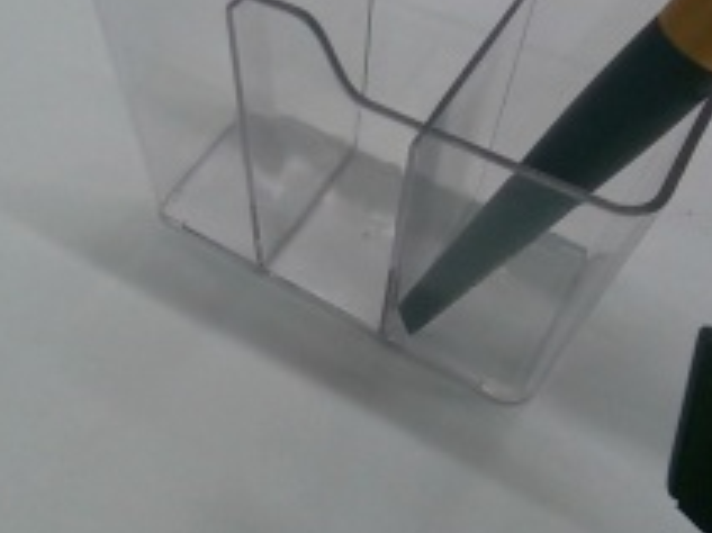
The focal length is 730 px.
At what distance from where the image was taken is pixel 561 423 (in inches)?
7.95

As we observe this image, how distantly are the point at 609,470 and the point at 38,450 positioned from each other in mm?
151

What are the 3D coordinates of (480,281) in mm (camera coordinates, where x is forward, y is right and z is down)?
(165, 26, 4)

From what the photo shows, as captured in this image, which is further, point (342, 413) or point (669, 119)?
point (342, 413)

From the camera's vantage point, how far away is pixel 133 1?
6.06 inches

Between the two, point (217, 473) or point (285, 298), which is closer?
point (217, 473)

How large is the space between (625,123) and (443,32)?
0.14 metres

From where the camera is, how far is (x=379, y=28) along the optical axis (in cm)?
21.3

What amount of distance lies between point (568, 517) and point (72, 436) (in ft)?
0.43

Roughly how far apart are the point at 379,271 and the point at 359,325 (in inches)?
1.28

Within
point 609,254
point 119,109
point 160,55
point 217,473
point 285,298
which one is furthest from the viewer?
point 119,109

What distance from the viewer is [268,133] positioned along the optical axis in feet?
0.54

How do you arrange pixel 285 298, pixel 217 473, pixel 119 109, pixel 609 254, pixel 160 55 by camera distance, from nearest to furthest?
pixel 609 254 → pixel 160 55 → pixel 217 473 → pixel 285 298 → pixel 119 109

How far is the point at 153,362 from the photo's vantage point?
8.06 inches

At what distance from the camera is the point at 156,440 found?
0.19 metres

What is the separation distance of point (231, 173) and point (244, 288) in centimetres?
4.5

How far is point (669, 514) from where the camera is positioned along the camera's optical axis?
19.1 cm

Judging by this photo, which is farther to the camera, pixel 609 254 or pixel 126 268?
pixel 126 268

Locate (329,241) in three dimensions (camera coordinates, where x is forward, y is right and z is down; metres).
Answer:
(0.187, -0.007, -0.006)

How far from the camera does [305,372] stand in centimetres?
20.6

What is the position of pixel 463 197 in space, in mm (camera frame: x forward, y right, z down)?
(147, 20, -13)

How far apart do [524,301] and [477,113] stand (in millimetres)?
47

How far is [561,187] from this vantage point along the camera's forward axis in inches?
5.24
